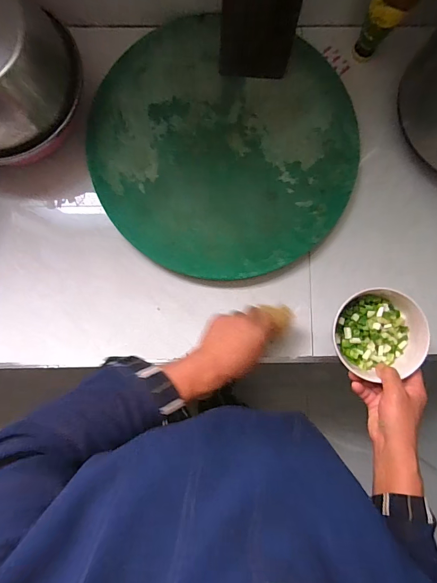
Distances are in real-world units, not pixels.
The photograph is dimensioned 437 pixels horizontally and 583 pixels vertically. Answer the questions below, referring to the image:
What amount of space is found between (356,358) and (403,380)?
0.212ft

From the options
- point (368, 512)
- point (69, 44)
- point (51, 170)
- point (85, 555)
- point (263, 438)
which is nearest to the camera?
point (85, 555)

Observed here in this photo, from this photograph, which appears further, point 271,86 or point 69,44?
point 271,86

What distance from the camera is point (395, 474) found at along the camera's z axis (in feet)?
1.370

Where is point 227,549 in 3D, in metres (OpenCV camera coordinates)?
(0.005, 0.150, 0.206)

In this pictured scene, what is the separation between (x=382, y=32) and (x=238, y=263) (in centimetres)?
44.8

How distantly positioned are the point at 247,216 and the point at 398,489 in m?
0.422

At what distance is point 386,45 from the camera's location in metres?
0.625

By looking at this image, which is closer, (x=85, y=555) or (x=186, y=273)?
(x=85, y=555)

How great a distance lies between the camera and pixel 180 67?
1.963ft

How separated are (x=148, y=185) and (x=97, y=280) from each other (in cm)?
18.2

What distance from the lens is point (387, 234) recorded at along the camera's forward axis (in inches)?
24.58

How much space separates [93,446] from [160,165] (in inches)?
17.21

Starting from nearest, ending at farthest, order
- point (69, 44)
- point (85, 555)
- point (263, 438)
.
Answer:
point (85, 555) → point (263, 438) → point (69, 44)

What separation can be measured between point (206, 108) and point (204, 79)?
5.1 centimetres

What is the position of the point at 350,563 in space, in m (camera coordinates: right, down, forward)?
(0.084, 0.173, 0.226)

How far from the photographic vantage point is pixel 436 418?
0.974 metres

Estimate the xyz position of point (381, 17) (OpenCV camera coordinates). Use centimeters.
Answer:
(24.4, -40.9, 53.1)

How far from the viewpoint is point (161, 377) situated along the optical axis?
1.358 ft

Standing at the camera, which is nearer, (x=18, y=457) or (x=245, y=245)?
(x=18, y=457)

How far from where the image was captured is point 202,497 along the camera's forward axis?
24.8 cm

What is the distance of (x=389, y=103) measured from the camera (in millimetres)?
627

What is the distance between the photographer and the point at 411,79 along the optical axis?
57.9cm
